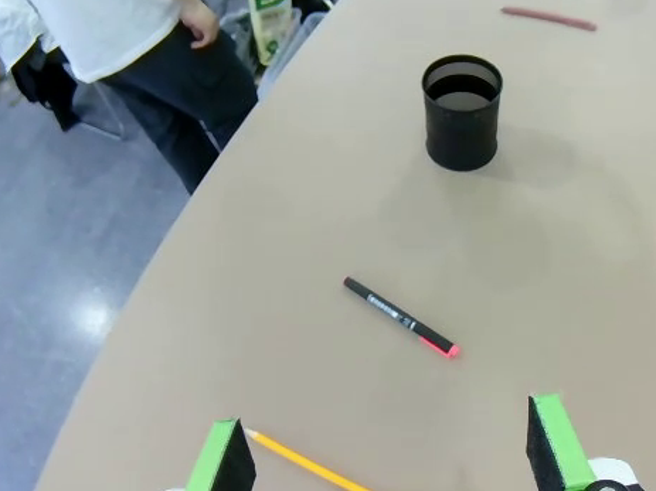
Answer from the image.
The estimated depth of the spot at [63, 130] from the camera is 2317 mm.
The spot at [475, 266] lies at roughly 499 mm from the camera.
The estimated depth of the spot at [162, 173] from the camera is 1988 mm.
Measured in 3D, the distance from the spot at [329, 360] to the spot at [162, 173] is 1692 mm.
